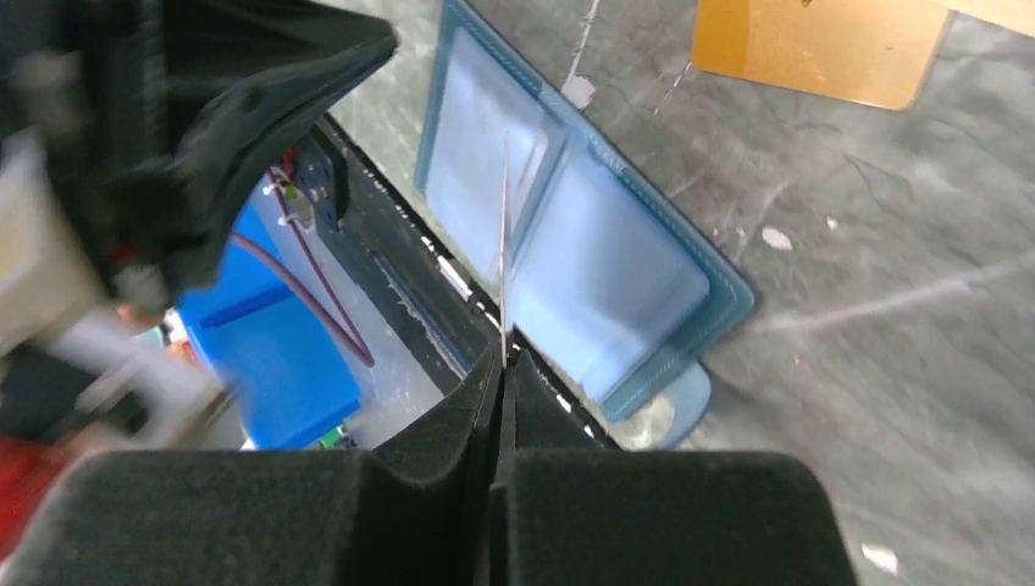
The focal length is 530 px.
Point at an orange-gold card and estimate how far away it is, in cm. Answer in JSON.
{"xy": [846, 49], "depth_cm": 11.4}
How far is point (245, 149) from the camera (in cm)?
15.5
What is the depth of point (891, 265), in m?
0.126
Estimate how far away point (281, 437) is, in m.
0.519
